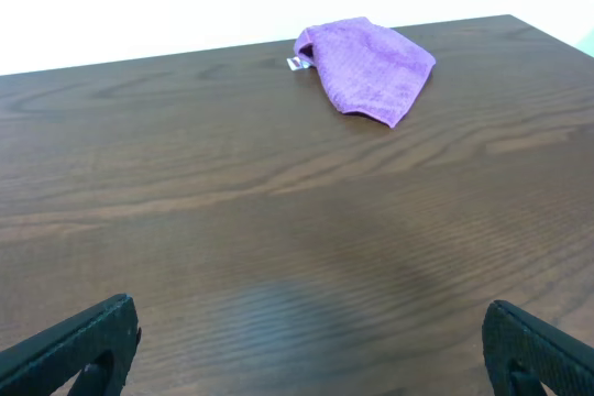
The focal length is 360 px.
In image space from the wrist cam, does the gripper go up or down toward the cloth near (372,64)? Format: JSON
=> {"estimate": "up"}
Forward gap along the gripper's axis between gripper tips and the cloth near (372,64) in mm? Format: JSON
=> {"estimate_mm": 437}
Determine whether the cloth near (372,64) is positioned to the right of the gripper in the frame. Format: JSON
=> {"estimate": true}
